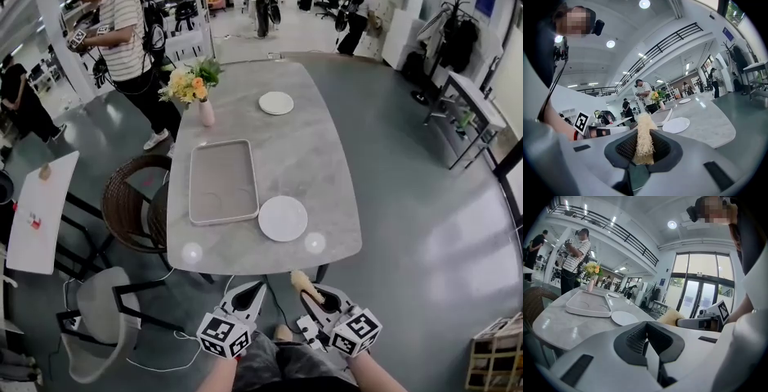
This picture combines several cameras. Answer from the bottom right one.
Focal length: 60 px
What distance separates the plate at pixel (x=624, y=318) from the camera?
About 0.30 m from the camera.

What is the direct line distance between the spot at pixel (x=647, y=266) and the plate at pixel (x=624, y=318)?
It's about 3.47 m.

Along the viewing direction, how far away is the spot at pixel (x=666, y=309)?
Approximately 1.98 m.

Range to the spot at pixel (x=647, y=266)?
Depth: 3.27 m.

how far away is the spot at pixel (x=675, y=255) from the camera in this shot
3.21 m or so.

